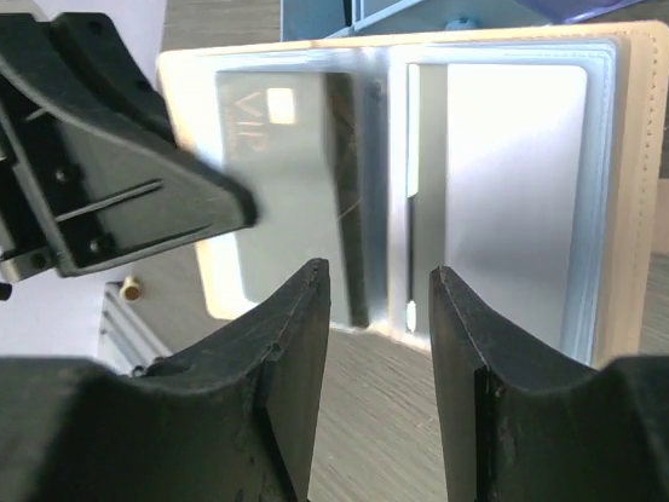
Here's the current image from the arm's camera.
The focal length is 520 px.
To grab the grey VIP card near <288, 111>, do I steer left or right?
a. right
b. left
b. left
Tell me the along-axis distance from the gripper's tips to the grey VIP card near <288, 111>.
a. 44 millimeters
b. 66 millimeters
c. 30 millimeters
a. 44 millimeters
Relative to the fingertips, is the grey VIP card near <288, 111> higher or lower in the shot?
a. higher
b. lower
a. higher
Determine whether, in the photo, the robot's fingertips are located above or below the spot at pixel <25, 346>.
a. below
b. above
b. above
